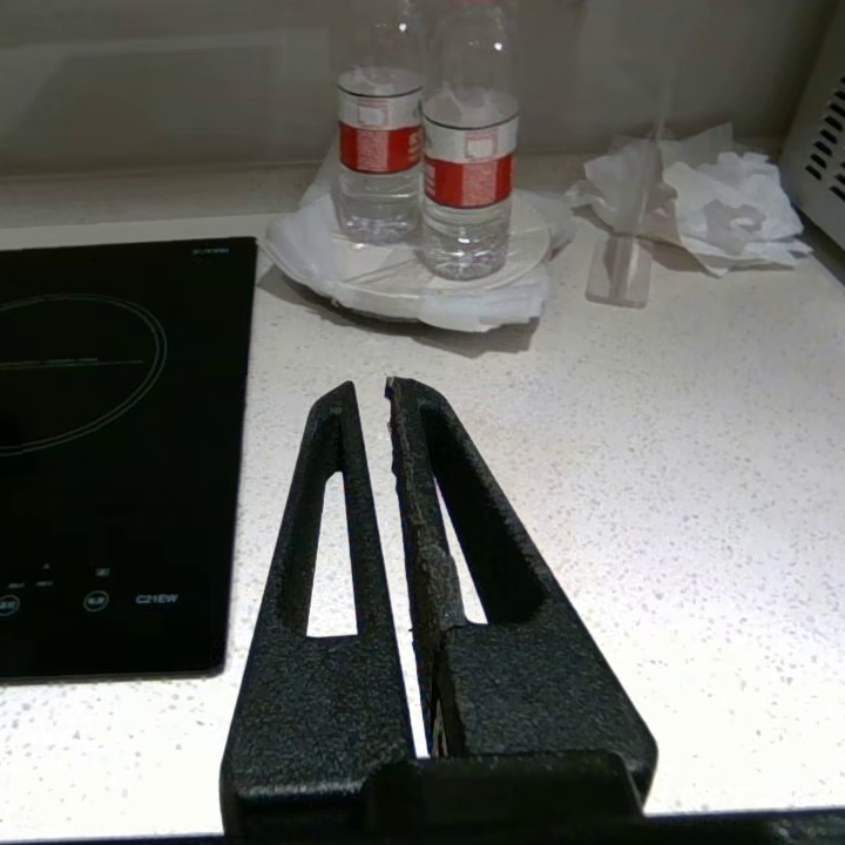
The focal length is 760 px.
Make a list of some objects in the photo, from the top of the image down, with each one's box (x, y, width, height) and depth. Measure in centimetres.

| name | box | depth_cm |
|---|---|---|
| clear plastic water bottle | [421, 0, 98, 280] | 47.3 |
| clear plastic water bottle | [332, 0, 93, 244] | 57.0 |
| crumpled white tissue | [567, 124, 244, 152] | 59.6 |
| crumpled white tissue | [263, 150, 311, 182] | 56.8 |

